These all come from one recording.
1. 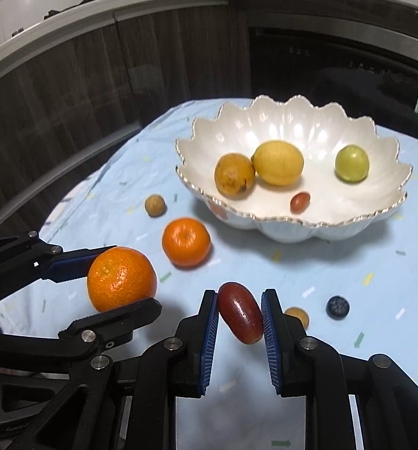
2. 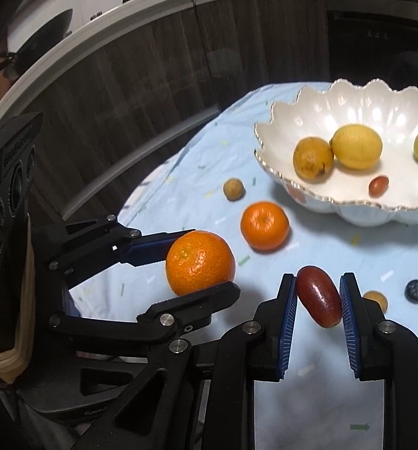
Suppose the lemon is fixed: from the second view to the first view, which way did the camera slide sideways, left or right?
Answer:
right
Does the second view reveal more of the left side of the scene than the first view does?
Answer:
yes
